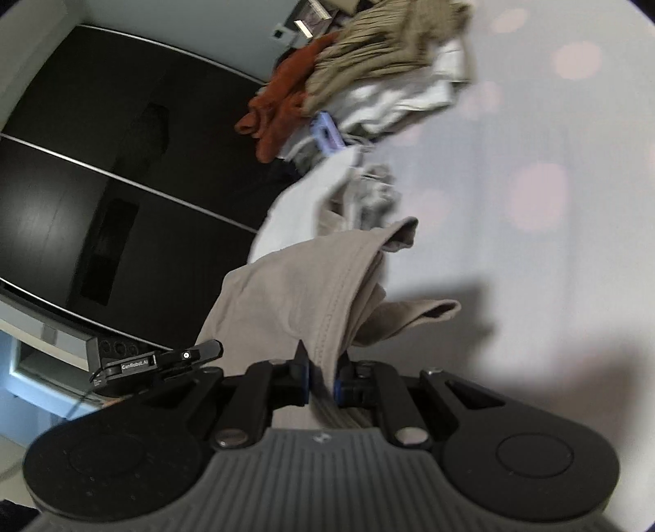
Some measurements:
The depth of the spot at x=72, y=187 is one thousand two hundred ninety-one millimetres.
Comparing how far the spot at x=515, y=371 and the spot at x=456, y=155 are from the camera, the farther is the spot at x=456, y=155.
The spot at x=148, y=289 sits one thousand five hundred sixty-one millimetres from the camera.
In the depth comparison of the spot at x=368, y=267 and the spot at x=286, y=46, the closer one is the spot at x=368, y=267.
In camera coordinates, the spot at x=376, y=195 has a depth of three hundred eighty-nine millimetres.
